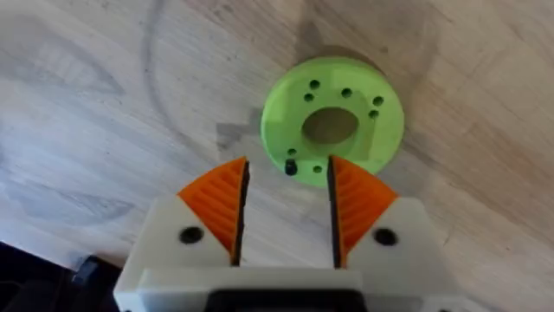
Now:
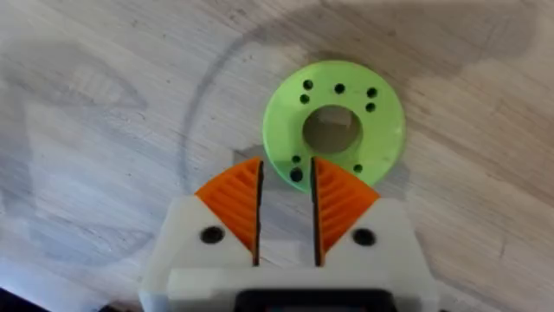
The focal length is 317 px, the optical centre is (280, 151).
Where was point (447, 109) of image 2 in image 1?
[424, 126]
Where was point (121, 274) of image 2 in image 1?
[104, 233]
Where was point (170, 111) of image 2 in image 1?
[148, 99]
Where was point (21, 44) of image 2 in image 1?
out of view
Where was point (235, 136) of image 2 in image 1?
[215, 129]
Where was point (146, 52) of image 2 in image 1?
[121, 38]
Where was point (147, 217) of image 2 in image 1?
[128, 191]
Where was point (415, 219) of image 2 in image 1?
hidden
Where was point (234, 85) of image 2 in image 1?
[216, 82]
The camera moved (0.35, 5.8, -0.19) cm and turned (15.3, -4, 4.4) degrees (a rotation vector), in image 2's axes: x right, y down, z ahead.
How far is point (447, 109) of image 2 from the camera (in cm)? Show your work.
In image 1: (424, 126)
Lens distortion: small
With the camera's turn undone = (424, 126) rotated by (-15.3, 4, -4.4) degrees = (454, 199)
Shift in y = 199 − 109 = 90 px
Pixels from centre = 199 − 151 = 48 px
Depth = (focal length × move down − pixels from centre × move ahead) ÷ shift = (317 × 5.8 − 48 × (-0.19)) ÷ 90 = (1838.6 − (-9.12)) ÷ 90 = 1847.72 ÷ 90 = 20.5 cm
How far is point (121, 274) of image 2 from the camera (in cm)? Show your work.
In image 1: (104, 233)
Lens distortion: small
With the camera's turn undone = (104, 233) rotated by (-15.3, 4, -4.4) degrees = (124, 342)
Shift in y = 342 − 274 = 68 px
Pixels from centre = 342 − 151 = 191 px
Depth = (focal length × move down − pixels from centre × move ahead) ÷ shift = (317 × 5.8 − 191 × (-0.19)) ÷ 68 = (1838.6 − (-36.29)) ÷ 68 = 1874.89 ÷ 68 = 27.6 cm
